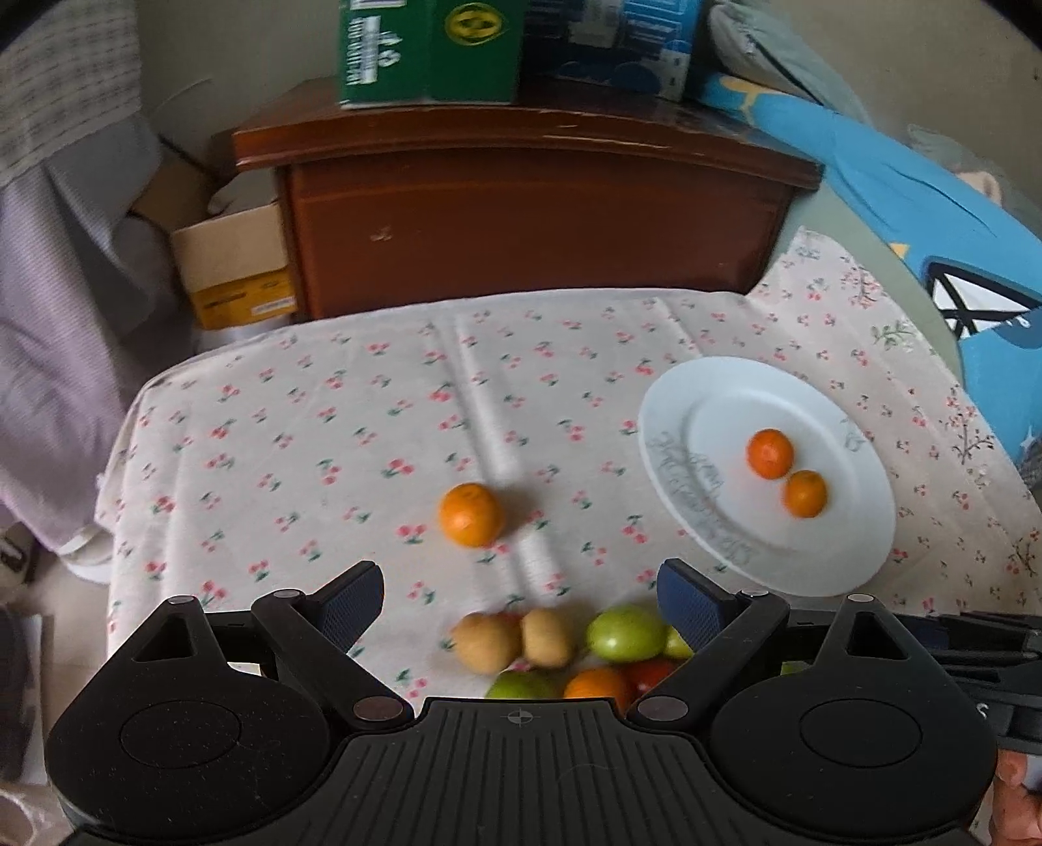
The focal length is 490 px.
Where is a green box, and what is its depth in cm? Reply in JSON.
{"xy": [403, 51], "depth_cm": 21.6}
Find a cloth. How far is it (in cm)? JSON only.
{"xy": [287, 456], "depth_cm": 27.4}
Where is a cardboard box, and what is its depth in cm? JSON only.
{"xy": [635, 45], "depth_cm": 39.9}
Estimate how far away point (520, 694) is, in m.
0.180
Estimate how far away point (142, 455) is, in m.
0.257
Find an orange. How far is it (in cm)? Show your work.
Position in the image: (468, 512)
Edge pixels: (456, 486), (485, 545)
Apparent span = sqrt((485 - 456)^2 + (545 - 486)^2) = 66 px
Actual span ≈ 3.3 cm
Depth = focal length * actual span / apparent span = 490 * 3.3 / 66 = 24.5 cm
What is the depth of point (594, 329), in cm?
38.3
